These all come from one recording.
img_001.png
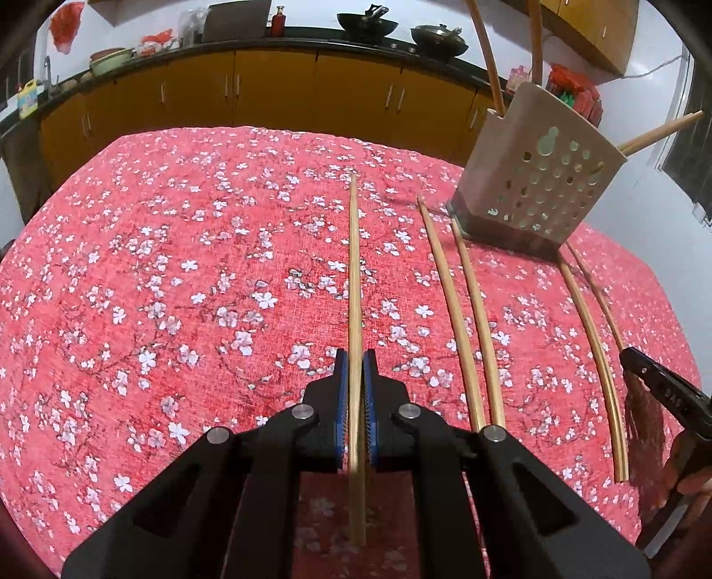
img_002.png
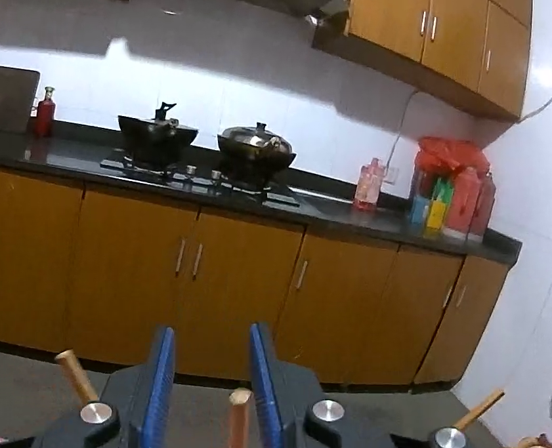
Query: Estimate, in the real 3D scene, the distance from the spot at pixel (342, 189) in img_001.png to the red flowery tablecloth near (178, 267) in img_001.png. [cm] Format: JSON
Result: {"estimate_cm": 14.9}
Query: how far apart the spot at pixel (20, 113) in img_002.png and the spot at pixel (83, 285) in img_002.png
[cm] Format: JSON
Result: {"estimate_cm": 86.9}
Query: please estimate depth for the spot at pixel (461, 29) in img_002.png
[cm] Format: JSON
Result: {"estimate_cm": 162.9}
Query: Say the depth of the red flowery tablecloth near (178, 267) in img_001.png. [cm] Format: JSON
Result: {"estimate_cm": 14.3}
